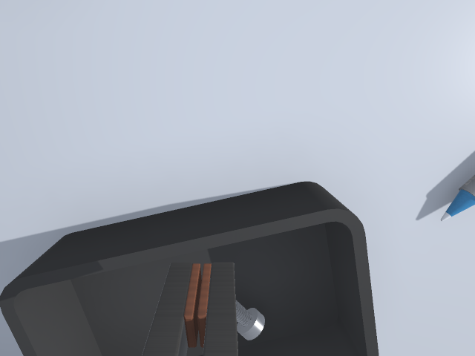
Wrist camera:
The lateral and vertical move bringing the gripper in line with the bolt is 1.6 cm to the right and 7.6 cm down.
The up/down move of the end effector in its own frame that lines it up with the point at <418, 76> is 4.2 cm up.
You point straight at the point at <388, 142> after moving 8.8 cm to the right and 1.0 cm up.
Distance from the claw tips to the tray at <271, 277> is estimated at 8.7 cm.
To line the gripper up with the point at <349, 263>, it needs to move 6.0 cm to the right.
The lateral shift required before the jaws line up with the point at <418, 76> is 9.9 cm to the right.
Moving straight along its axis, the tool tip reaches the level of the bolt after 4.0 cm.
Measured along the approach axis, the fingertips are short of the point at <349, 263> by 3.4 cm.
